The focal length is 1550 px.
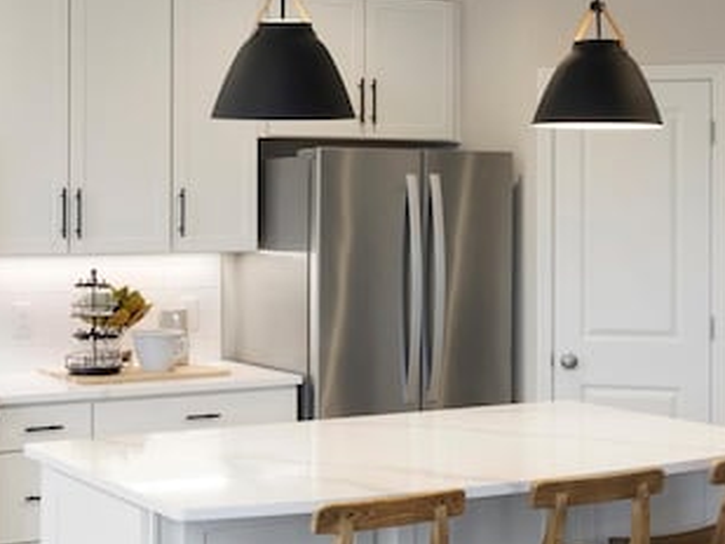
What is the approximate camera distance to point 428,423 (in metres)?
4.35

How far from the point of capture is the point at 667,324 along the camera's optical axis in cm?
593

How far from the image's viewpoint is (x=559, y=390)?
602cm

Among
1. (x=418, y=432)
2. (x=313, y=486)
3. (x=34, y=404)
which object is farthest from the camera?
(x=34, y=404)

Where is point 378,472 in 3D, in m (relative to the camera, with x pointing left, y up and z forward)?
(-0.04, -0.46, 3.53)

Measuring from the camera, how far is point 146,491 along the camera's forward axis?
10.6ft

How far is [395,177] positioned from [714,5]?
135 centimetres

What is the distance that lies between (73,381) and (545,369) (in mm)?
1843

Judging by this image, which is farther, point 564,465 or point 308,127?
point 308,127

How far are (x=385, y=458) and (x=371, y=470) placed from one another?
0.17 metres

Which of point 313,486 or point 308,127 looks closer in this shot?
point 313,486

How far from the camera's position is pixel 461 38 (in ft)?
20.9

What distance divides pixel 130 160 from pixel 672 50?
2064mm

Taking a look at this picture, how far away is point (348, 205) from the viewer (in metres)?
5.60

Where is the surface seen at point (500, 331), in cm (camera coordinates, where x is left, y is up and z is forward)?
(-53, -23, 601)

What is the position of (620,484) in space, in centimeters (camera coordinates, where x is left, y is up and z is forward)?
(-57, -47, 345)

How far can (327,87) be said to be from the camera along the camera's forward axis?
3.69m

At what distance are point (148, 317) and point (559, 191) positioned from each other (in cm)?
166

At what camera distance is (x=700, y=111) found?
5880 mm

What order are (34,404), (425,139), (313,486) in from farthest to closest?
(425,139) → (34,404) → (313,486)

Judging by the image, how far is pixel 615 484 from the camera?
3.45 metres

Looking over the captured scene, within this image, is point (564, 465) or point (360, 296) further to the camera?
point (360, 296)

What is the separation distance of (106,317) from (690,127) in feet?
7.49
